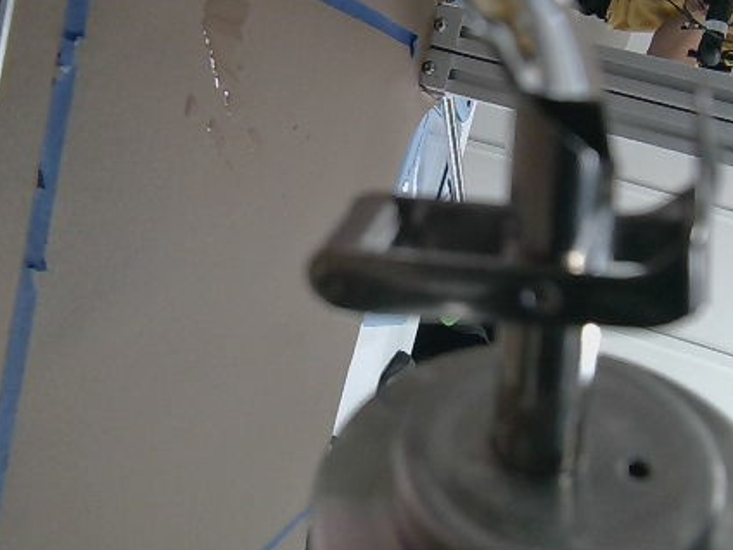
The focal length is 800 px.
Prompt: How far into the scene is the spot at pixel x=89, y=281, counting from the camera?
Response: About 31.9 centimetres.

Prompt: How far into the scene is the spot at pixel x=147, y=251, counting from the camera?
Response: About 35.1 centimetres.

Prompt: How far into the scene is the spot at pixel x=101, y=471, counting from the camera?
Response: About 37.0 centimetres.

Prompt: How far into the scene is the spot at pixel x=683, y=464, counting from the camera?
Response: About 14.9 centimetres.

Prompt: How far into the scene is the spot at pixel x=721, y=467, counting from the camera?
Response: About 15.1 centimetres.

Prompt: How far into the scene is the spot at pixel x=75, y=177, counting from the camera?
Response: About 29.2 centimetres.

